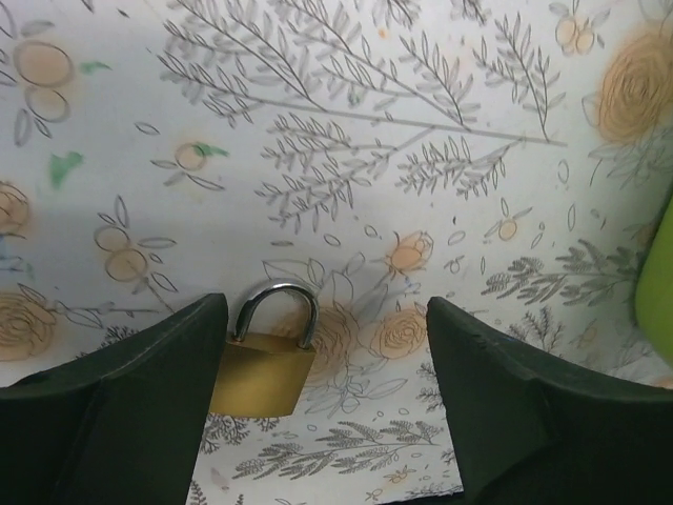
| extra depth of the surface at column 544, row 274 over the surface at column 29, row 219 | 8 cm. |
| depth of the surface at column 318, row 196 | 15 cm. |
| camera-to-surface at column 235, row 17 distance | 12 cm. |
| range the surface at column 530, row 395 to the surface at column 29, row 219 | 14 cm. |
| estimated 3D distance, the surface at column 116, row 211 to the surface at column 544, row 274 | 18 cm. |
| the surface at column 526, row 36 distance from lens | 14 cm. |
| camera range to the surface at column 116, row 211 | 13 cm. |
